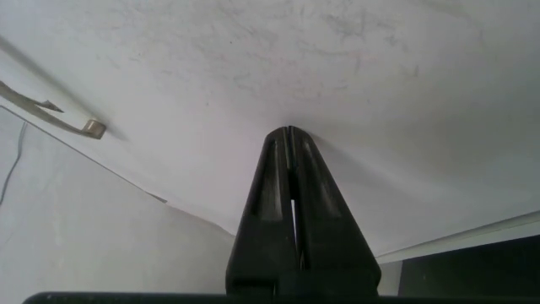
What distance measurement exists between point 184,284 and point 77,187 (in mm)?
530

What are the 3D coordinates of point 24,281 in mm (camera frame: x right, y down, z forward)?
(-774, 420, 873)

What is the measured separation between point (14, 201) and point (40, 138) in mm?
249

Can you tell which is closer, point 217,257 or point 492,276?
point 492,276

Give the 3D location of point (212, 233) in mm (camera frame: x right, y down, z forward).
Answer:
(-167, 252, 831)

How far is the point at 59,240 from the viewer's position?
90.6 centimetres

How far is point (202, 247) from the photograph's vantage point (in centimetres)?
82.8

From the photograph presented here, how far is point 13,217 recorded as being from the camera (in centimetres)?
96.2

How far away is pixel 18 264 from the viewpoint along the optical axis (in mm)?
897

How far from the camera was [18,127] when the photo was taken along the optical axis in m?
1.128

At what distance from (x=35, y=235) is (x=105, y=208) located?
25.6cm

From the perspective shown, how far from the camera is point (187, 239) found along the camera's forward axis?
841 mm

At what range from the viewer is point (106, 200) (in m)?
0.934

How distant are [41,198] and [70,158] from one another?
0.536 feet

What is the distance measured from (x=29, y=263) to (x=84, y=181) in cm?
29.9

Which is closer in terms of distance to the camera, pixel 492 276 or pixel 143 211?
pixel 492 276

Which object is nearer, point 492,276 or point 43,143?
point 492,276

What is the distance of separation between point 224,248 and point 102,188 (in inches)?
19.35

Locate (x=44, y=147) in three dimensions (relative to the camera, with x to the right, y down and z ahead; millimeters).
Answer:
(-869, -9, 1067)

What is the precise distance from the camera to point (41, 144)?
1.075m

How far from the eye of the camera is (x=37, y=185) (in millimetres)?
1002
